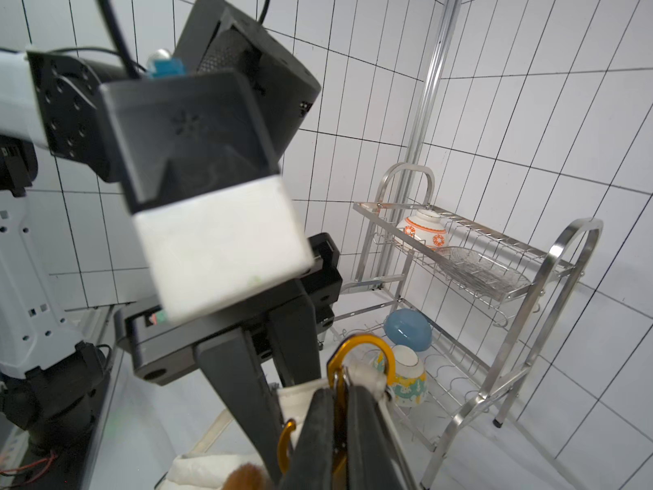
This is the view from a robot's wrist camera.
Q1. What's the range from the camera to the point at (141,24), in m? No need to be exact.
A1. The camera is 0.49 metres from the point at (141,24).

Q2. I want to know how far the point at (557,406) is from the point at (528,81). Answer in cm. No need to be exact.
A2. About 61 centimetres.

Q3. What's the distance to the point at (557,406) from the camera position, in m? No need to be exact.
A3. The camera is 0.50 metres from the point at (557,406).

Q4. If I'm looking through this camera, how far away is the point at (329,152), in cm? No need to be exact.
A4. Estimated at 73 centimetres.

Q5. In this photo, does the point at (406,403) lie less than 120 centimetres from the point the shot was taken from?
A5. Yes.

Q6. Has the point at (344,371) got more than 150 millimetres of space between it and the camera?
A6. No.

